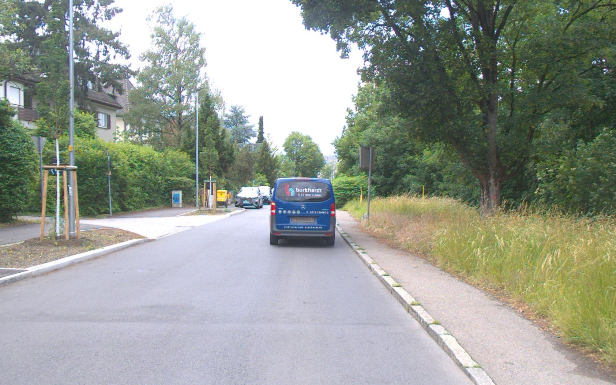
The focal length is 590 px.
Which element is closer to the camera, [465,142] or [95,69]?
[465,142]

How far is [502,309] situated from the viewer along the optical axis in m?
7.57

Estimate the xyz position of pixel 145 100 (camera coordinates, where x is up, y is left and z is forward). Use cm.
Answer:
(751, 1388, 5035)

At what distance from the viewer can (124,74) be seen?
153 ft

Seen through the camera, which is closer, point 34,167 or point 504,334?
point 504,334

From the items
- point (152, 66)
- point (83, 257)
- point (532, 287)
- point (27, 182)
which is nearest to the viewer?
point (532, 287)

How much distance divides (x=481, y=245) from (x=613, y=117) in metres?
18.6

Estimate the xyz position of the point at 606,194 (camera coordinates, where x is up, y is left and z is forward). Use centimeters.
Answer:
(-7, -1224, 2417)

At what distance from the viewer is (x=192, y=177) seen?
4563 centimetres

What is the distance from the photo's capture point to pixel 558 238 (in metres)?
7.97

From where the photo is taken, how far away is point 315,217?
15838 mm

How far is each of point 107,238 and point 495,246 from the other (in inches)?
449

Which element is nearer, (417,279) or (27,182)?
(417,279)

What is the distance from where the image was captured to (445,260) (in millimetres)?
12217

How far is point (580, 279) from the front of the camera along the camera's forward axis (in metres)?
6.78

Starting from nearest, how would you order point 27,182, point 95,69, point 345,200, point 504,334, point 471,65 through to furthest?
1. point 504,334
2. point 471,65
3. point 27,182
4. point 95,69
5. point 345,200

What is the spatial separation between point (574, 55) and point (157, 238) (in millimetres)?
14213

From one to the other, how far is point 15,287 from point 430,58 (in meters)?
15.0

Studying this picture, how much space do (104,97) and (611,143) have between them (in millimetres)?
43746

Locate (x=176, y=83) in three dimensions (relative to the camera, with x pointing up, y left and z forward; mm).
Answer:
(8658, 10963, 49285)

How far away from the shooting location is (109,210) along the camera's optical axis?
98.8ft

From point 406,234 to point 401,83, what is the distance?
624 centimetres

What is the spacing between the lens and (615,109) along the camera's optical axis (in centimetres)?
2852
